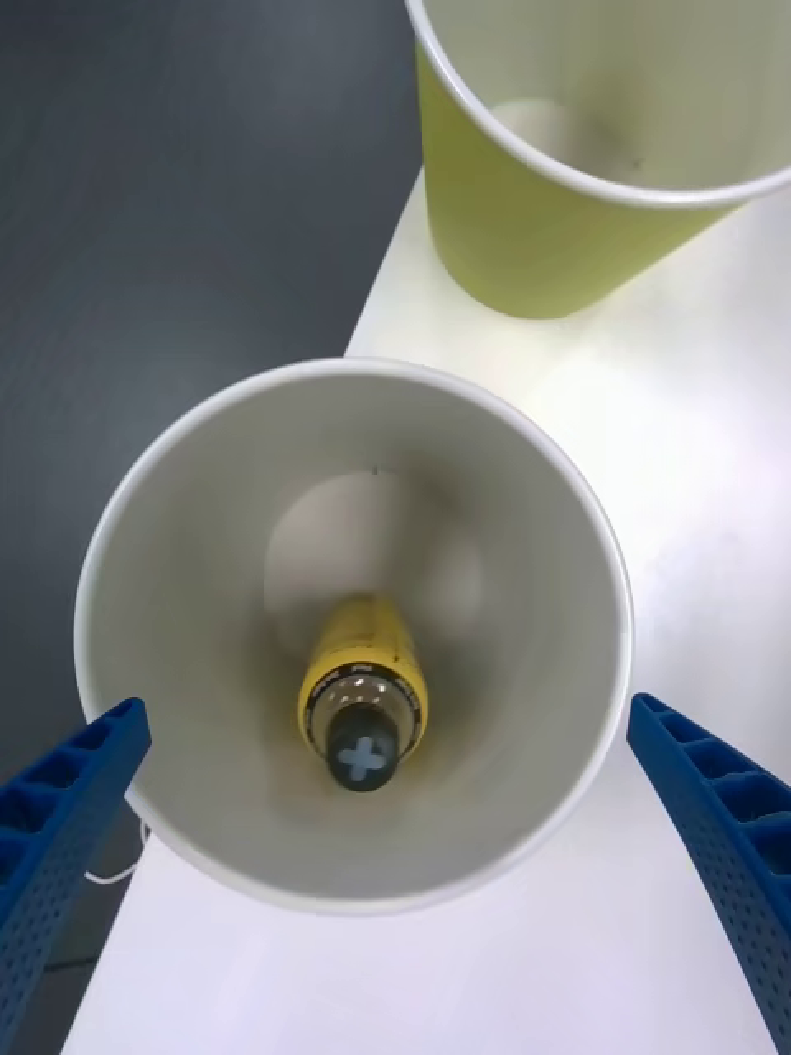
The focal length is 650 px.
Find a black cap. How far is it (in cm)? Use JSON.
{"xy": [358, 745], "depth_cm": 24.8}
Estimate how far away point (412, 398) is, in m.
0.259
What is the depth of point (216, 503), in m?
0.319
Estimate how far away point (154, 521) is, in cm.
25.8
